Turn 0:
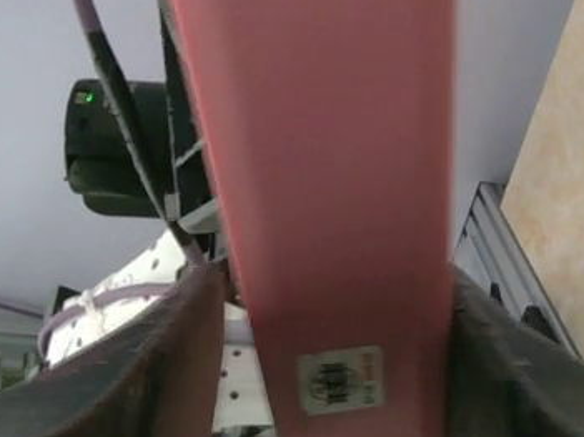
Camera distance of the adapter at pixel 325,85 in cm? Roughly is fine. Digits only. 8
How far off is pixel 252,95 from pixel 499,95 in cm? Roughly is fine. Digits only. 77
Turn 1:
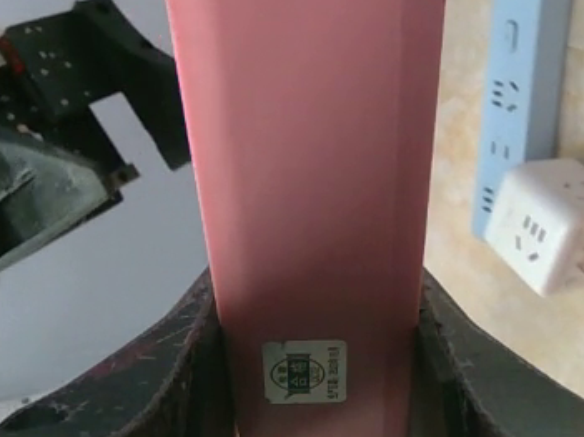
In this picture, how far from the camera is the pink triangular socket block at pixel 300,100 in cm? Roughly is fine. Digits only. 9
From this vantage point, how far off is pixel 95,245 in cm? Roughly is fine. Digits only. 92
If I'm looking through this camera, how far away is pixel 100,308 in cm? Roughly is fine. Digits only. 96
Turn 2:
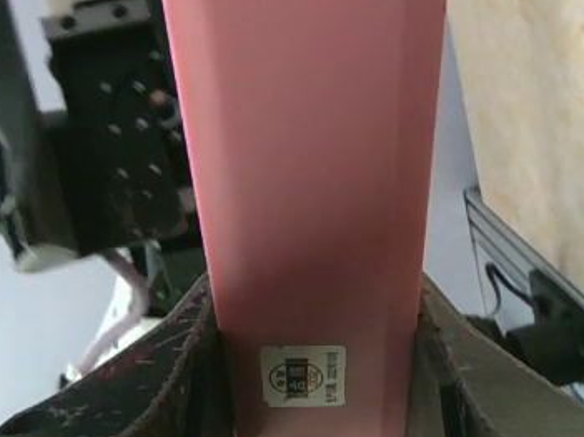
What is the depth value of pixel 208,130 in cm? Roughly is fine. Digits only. 9
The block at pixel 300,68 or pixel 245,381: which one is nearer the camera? block at pixel 300,68
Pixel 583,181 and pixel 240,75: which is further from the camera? pixel 583,181
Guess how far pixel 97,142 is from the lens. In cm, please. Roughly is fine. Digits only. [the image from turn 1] 37
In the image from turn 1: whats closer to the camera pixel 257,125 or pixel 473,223 pixel 257,125
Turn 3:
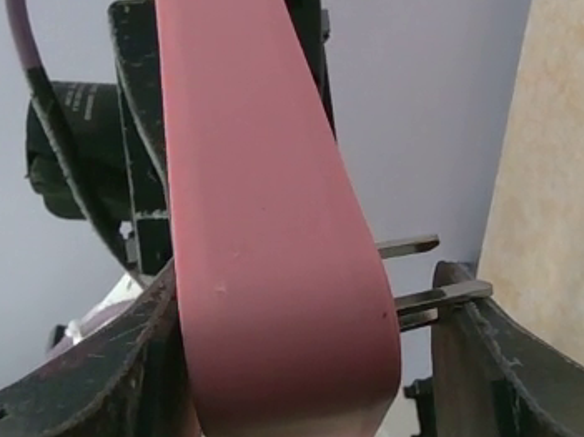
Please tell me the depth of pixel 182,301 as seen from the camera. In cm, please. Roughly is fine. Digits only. 10
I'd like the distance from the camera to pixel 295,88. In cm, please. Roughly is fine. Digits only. 13
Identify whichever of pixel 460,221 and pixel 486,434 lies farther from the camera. pixel 460,221
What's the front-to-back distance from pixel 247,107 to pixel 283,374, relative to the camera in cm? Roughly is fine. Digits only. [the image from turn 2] 3
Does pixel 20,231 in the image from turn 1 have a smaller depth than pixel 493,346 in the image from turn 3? Nope
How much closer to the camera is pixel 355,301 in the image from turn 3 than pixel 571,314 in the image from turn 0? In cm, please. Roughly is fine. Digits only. 54
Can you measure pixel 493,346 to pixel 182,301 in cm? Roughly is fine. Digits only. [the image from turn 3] 4
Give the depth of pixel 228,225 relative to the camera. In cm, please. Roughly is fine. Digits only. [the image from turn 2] 10
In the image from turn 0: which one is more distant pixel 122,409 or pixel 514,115 pixel 514,115
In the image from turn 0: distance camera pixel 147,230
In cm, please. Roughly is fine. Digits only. 88
